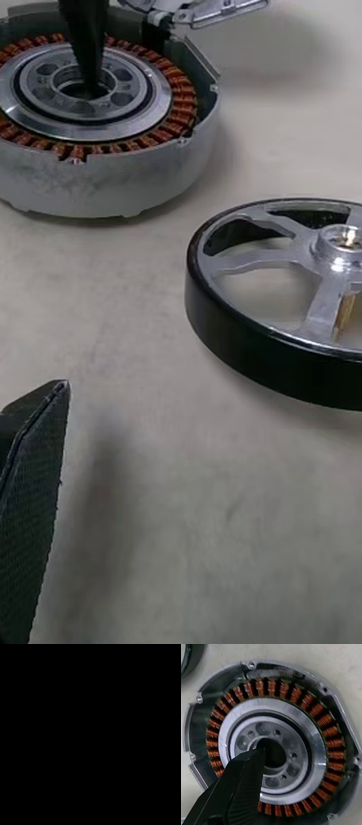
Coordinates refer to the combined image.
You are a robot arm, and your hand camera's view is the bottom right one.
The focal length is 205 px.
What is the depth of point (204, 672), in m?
0.126
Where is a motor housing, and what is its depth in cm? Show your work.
Pixel: (273, 747)
Endpoints: (203, 685), (349, 802)
Apparent span = √((349 - 203)² + (802 - 685)²) = 187 px
True span ≈ 9.6 cm
Depth = focal length × true span / apparent span = 205 × 9.6 / 187 = 10.5 cm
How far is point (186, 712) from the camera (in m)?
0.109
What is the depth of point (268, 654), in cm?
11.4
